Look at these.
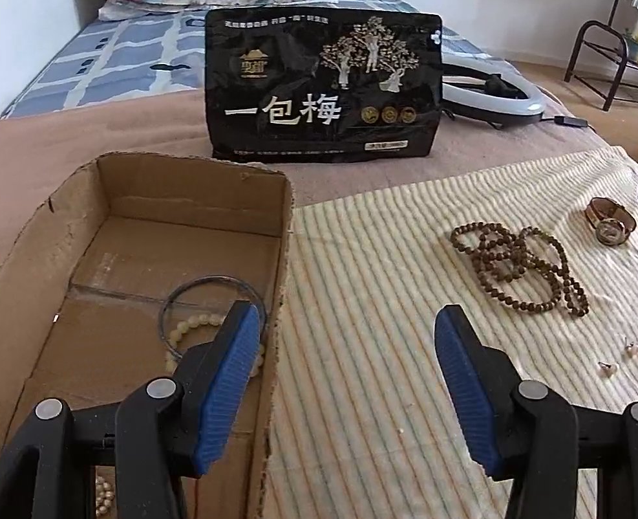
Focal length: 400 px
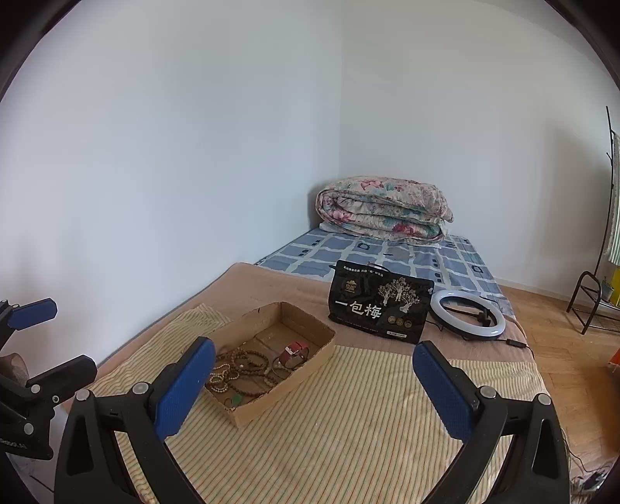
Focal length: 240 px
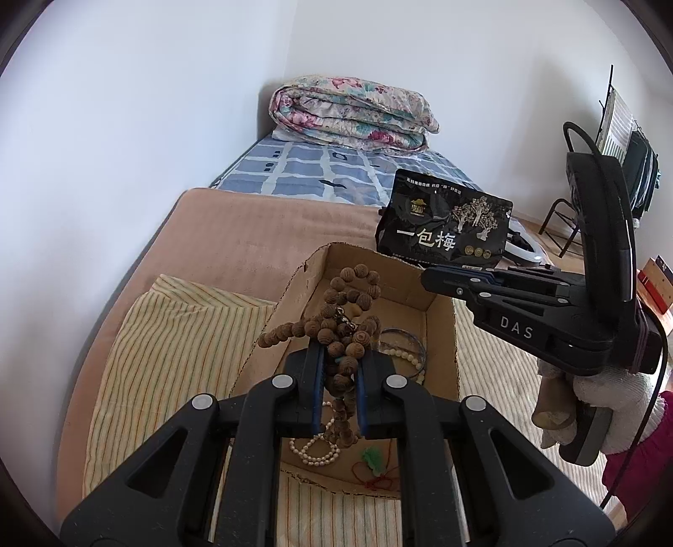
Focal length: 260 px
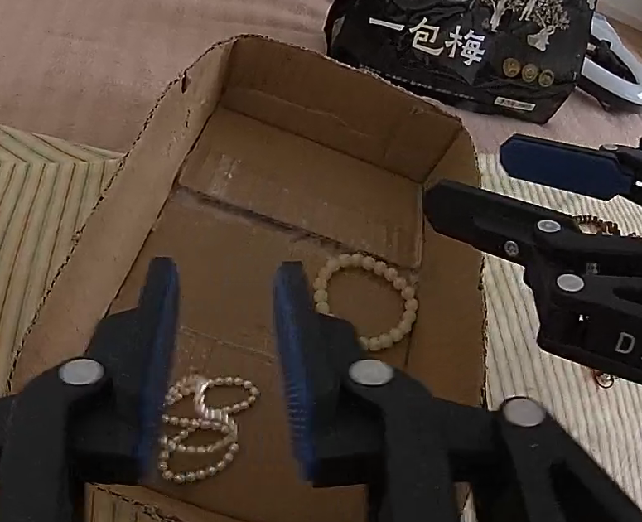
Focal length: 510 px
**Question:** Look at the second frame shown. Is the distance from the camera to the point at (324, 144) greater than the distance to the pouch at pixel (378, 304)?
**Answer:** yes

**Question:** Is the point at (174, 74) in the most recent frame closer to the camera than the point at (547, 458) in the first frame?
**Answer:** no

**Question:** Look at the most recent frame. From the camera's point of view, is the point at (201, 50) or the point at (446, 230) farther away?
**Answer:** point at (201, 50)

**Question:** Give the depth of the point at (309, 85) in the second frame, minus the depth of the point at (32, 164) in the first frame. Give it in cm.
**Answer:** 64.2

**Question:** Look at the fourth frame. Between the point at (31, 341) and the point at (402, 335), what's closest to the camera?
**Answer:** point at (31, 341)

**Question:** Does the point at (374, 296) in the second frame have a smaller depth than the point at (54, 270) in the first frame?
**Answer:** no

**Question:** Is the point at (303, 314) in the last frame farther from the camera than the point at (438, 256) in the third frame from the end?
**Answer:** no

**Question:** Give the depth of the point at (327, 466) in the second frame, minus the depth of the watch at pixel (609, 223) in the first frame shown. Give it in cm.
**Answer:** -7.2

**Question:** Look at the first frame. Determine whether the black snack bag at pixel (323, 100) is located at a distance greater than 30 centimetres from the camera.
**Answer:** yes

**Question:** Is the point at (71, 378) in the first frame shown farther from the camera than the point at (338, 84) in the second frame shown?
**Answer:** no

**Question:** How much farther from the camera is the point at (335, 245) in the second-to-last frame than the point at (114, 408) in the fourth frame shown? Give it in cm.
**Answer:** 25.5

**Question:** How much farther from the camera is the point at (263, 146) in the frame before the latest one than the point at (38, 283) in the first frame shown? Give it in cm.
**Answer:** 70.0

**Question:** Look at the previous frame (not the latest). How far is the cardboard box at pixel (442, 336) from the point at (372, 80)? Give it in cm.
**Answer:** 151.0

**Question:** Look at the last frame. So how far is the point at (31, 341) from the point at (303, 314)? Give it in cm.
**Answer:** 11.6

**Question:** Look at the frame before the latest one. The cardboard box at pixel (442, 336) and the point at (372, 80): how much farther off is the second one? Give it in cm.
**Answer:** 96.0

